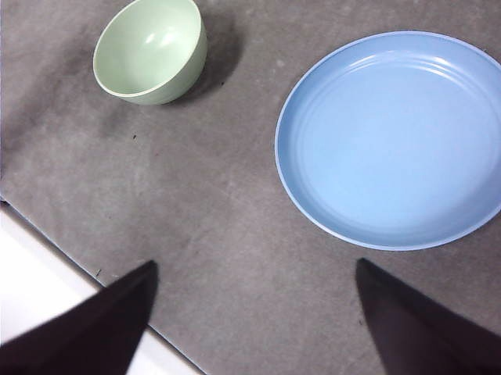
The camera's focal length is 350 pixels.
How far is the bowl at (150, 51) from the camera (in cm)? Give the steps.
Real span ≈ 13.1 cm
Opposite edges: (94, 52), (206, 52)
Span in pixels = 206 - 94 = 112 px
Depth = focal length * real span / span in pixels = 350 * 13.1 / 112 = 40.9 cm
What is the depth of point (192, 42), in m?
0.420
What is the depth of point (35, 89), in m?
0.504
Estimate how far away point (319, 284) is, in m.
0.301
